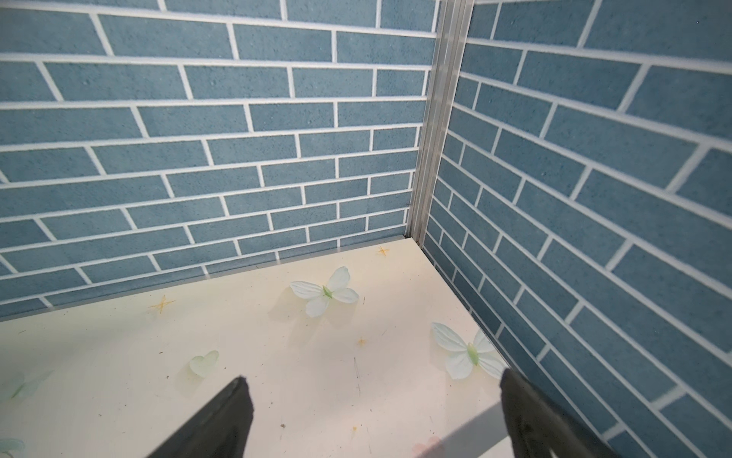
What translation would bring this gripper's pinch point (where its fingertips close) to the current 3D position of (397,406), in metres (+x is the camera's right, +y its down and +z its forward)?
(0.033, 0.141, 0.216)

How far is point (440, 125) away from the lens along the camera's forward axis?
446 mm

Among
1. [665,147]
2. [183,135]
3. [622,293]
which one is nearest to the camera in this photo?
[665,147]

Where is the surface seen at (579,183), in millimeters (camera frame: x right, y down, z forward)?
(220, -52, 269)

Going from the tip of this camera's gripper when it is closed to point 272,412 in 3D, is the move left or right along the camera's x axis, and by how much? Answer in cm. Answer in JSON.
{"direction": "left", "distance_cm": 11.5}

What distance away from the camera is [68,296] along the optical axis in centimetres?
40.7

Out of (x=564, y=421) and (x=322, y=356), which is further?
(x=322, y=356)

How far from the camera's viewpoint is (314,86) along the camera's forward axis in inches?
14.53

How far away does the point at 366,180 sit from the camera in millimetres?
488

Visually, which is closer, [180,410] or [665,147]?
[665,147]

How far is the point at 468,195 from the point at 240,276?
0.413 m

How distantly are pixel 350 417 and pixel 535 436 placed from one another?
28.2cm

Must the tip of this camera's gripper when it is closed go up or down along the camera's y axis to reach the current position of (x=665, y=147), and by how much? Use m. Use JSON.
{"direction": "up", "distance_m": 0.118}

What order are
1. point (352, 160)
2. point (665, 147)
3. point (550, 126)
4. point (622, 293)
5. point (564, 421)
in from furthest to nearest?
point (352, 160) > point (550, 126) > point (622, 293) > point (665, 147) > point (564, 421)

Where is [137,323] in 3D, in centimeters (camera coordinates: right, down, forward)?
(-33.9, 11.7, 37.4)

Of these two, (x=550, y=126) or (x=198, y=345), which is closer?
(x=550, y=126)

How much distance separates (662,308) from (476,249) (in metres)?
0.228

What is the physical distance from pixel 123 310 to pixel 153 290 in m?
0.047

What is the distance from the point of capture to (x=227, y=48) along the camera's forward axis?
1.023 feet

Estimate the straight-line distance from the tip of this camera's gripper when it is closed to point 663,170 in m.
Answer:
0.283

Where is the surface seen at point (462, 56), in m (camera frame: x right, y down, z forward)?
(0.141, -0.256, 0.391)

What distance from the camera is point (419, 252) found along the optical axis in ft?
1.733

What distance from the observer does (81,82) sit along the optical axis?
0.932 ft

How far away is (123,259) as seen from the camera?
404 millimetres

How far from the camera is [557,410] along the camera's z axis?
0.219ft

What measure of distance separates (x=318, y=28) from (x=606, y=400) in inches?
21.03

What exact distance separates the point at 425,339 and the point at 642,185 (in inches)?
11.33
